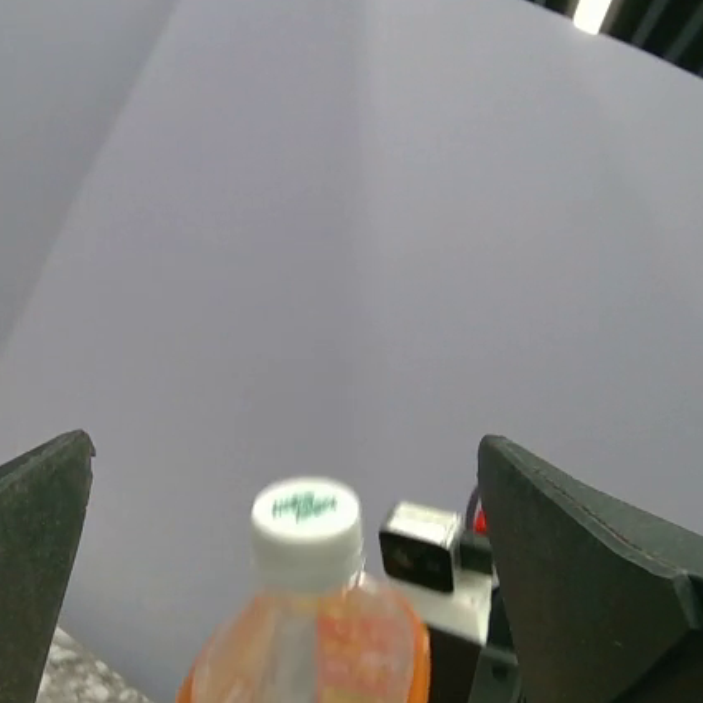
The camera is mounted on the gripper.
Distance, please: fingertips to the orange-banded bottle at pixel (316, 672). Use a full sentence. The orange-banded bottle at pixel (316, 672) lies roughly 6.0 cm from the fingertips.
